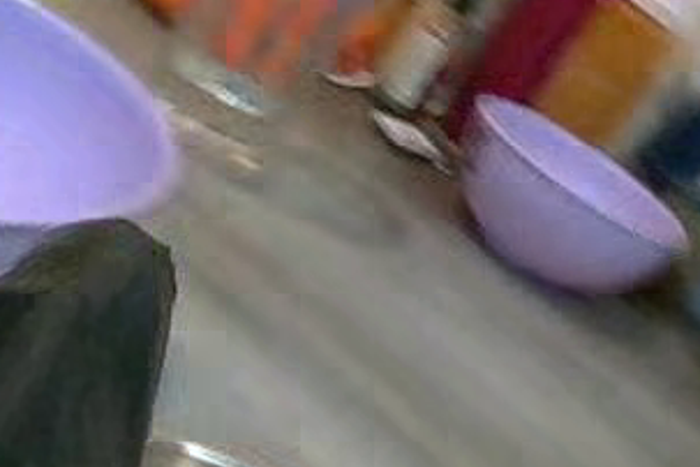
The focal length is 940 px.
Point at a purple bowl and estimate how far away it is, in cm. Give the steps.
Location: (557, 209)
Edges: (467, 154), (660, 271)
Size in the image = √((660 - 467)² + (271 - 154)²) = 226 px
True size ≈ 12.0 cm
Depth = focal length × true size / size in the image = 940 × 12.0 / 226 = 49.9 cm
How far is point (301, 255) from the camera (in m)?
0.368
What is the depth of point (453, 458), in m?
0.306
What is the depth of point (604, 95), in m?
0.597
